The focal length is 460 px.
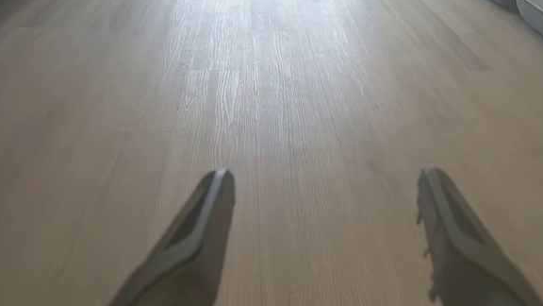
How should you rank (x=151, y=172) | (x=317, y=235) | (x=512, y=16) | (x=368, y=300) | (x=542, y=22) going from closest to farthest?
1. (x=368, y=300)
2. (x=317, y=235)
3. (x=151, y=172)
4. (x=542, y=22)
5. (x=512, y=16)

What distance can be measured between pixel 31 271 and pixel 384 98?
839 mm

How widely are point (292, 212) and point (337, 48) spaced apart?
29.30 inches

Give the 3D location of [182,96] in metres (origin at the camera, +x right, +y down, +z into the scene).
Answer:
(-0.221, -0.143, 1.199)

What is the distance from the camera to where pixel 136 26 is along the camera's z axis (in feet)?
5.114

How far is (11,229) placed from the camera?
849 mm

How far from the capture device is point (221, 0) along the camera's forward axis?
5.870 ft

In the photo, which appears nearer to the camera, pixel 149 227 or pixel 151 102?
pixel 149 227

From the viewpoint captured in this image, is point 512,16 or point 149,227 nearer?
point 149,227

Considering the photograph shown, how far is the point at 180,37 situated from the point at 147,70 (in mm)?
238

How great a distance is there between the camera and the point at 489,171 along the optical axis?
3.051 feet

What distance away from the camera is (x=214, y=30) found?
60.58 inches

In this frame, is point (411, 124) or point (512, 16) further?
point (512, 16)

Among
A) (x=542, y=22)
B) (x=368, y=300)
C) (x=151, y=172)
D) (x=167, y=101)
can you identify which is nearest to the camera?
(x=368, y=300)

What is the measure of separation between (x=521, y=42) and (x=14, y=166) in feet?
4.927

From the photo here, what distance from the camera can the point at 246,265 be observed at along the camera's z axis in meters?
0.763

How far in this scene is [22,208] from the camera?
0.889 metres

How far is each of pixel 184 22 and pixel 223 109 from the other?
1.972ft

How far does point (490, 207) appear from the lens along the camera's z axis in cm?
84.0

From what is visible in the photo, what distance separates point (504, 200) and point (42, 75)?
1.178 metres

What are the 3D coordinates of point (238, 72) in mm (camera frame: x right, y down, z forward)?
(-90, -226, 1302)

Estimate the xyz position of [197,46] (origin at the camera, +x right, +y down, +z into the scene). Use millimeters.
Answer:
(-224, -325, 1438)

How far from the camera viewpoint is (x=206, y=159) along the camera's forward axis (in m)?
0.987
